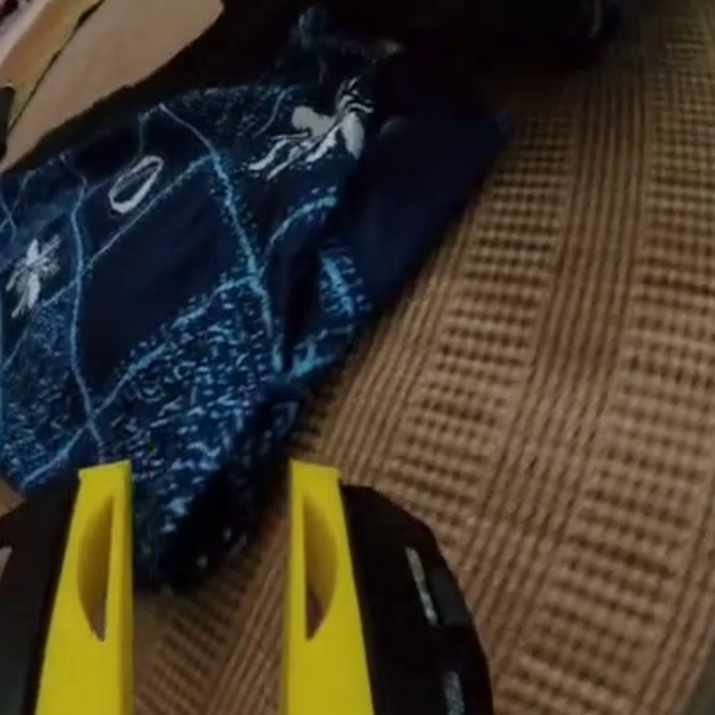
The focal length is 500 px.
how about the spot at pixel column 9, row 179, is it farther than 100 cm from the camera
No
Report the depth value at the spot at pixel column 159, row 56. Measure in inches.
17.7
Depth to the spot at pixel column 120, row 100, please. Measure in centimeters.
42.1
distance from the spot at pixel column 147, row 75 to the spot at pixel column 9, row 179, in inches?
8.5
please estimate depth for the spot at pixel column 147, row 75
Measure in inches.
17.2
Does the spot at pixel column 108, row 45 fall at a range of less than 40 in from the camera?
Yes
